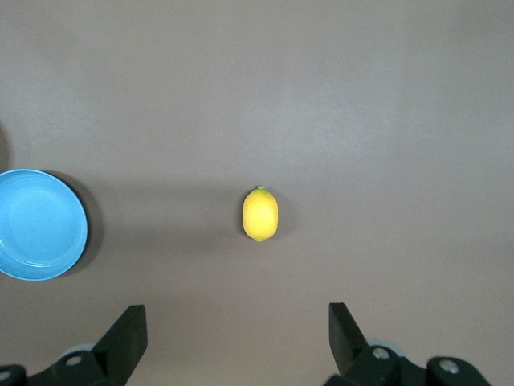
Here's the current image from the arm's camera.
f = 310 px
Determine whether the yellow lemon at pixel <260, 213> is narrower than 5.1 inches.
Yes
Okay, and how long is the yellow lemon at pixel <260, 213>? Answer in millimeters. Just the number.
93
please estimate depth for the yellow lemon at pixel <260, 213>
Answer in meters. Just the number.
0.500
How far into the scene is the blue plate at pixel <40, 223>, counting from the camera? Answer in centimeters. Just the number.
54.9
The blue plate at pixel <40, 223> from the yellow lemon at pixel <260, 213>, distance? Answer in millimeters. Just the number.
396
